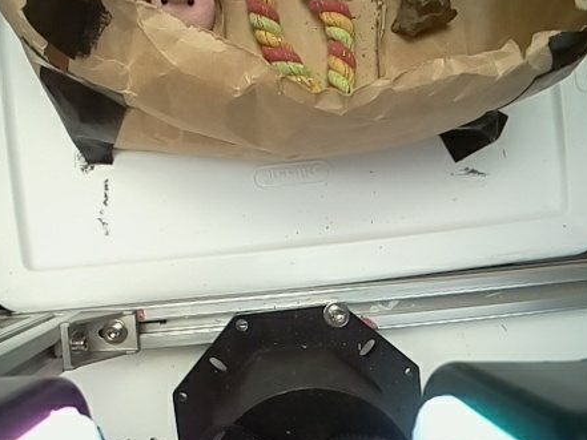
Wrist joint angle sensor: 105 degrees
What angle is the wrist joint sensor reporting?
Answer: 105 degrees
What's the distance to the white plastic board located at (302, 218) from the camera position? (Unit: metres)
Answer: 0.289m
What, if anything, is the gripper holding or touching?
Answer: Nothing that can be seen.
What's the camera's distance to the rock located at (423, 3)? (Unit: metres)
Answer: 0.273m
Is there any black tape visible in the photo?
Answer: Yes, there is.
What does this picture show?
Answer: A crumpled brown paper container with a colorful twisted item, a pink object and a brown lump inside sits on a white plastic surface, with metal rails and a black mount in the foreground.
